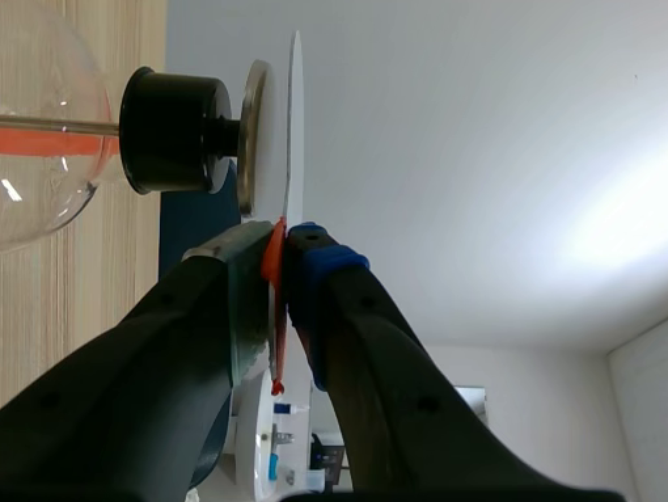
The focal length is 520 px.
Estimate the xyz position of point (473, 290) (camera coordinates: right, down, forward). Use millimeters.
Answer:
(616, 172, 2276)

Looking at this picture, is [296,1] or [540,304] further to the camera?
[540,304]

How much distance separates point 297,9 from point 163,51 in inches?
26.90

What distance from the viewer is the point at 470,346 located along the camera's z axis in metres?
2.85

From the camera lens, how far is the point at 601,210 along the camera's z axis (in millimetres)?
1714

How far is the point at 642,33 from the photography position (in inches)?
44.56

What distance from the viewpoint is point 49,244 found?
328mm

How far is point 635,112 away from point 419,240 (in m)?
0.84

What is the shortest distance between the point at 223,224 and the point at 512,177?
48.10 inches

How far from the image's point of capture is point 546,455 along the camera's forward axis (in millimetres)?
2602

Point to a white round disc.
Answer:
(295, 127)

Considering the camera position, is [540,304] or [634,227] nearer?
[634,227]

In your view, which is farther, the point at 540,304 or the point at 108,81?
the point at 540,304

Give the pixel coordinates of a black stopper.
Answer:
(174,130)

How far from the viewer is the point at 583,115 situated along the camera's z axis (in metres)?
1.36

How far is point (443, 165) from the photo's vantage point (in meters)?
1.57

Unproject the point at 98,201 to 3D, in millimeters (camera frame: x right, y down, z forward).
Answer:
(-181, -38, 391)

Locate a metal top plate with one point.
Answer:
[253,136]

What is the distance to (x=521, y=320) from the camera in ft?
8.22

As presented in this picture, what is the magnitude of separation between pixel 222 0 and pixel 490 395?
2377 mm
